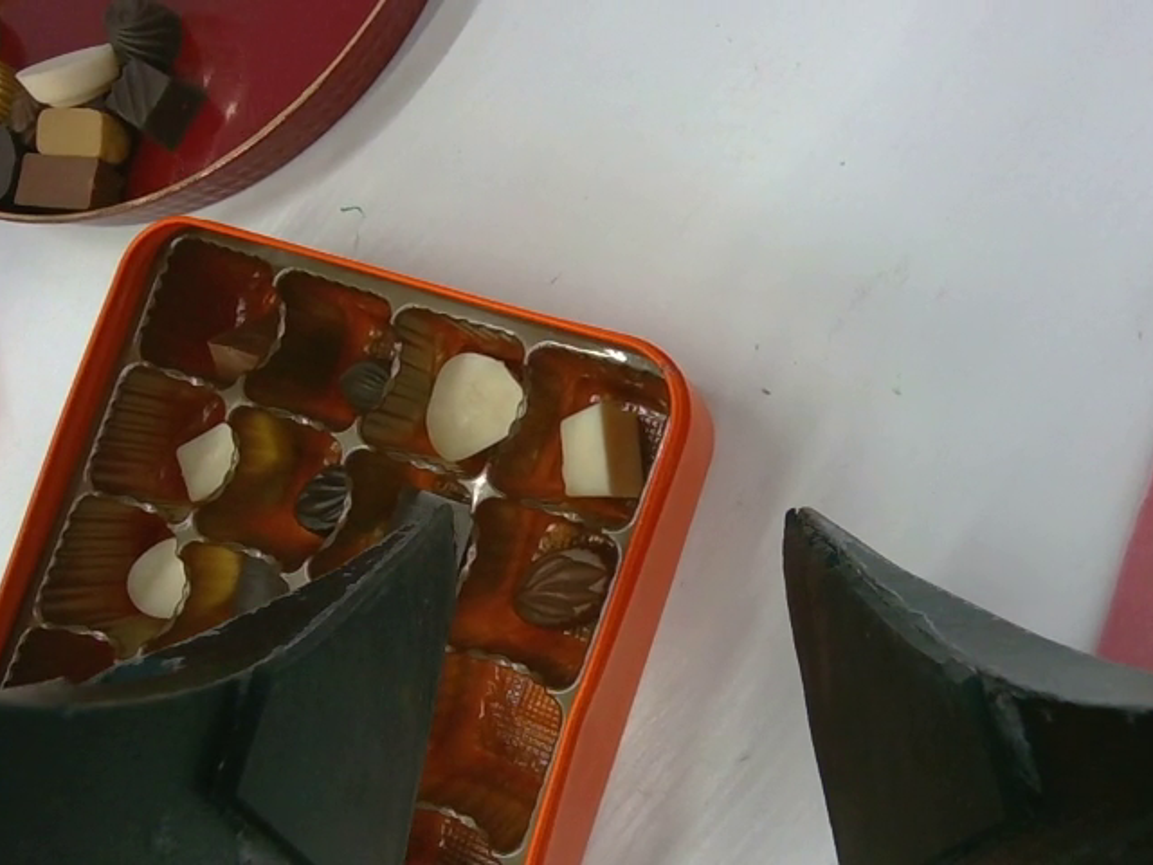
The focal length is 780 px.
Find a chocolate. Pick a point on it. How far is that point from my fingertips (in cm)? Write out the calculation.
Where the fingertips would meet: pixel (616, 523), depth ~ 15.0 cm
Chocolate: pixel (154, 100), depth ~ 29.2 cm
Forward = object depth - fingertip depth = 29.2 - 15.0 = 14.2 cm
Right of the fingertips ~ -17.6 cm
Down from the fingertips ~ -14.3 cm
Total distance = sqrt(forward**2 + right**2 + down**2) = sqrt(14.2**2 + (-17.6)**2 + (-14.3)**2) = 26.8 cm
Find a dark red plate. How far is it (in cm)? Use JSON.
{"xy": [287, 58], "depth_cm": 29.9}
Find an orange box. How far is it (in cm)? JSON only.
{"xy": [653, 532], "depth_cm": 19.5}
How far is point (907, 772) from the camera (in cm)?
8.4
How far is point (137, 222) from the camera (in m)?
0.305
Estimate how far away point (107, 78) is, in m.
0.301
